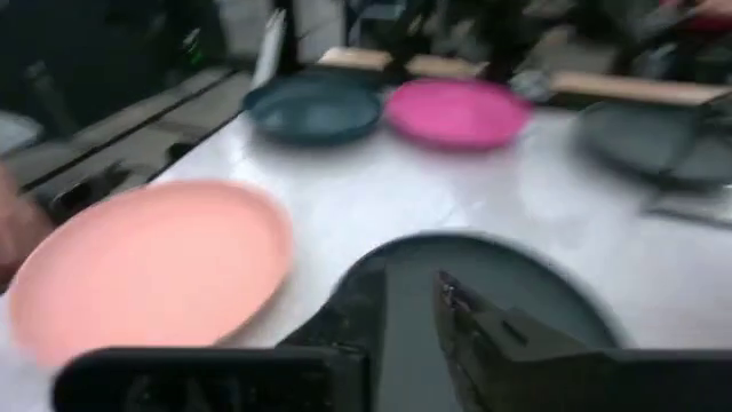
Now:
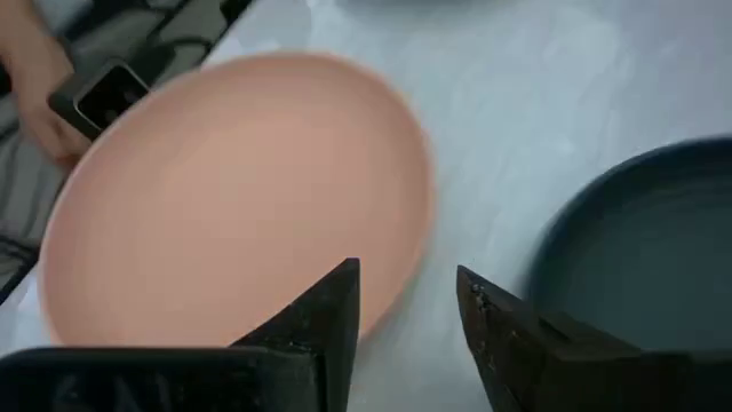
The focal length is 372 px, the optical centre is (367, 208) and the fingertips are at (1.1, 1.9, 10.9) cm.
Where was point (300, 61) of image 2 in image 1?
[214, 186]
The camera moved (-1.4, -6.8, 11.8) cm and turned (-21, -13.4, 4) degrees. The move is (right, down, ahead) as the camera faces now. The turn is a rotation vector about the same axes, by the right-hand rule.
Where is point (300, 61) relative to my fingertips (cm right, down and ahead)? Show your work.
Same point in image 1: (214, 186)
Lens distortion: small
Corrected for the turn = (214, 186) rotated by (21, 13.4, -4) degrees = (294, 54)
Disparity in y = 54 − 61 = -7 px, too small to triangulate
Depth by eye ≈ 23.1 cm
Right of the camera = (x − centre x) × depth ÷ focal length = (300 − 367) × 23.1 ÷ 372 = -4.2 cm
Down from the camera = (y − centre y) × depth ÷ focal length = (61 − 208) × 23.1 ÷ 372 = -9.1 cm
Offset = (right, down, depth) − fingertips = (-4.2, -9.1, 23.1) − (1.1, 1.9, 10.9) = (-5.3, -11.0, 12.2) cm
Would the fingertips close on that exact spot? no
